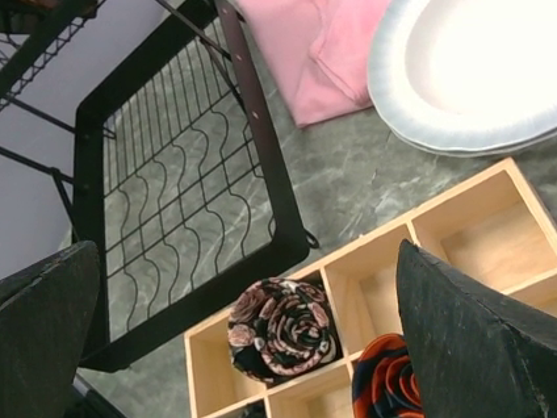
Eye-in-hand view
Does aligning the hand with the wooden tray seen at (490, 226) involve moving right?
Yes
Does the TCP fall short of the wooden tray seen at (490, 226) after 10 inches along its heading?
No
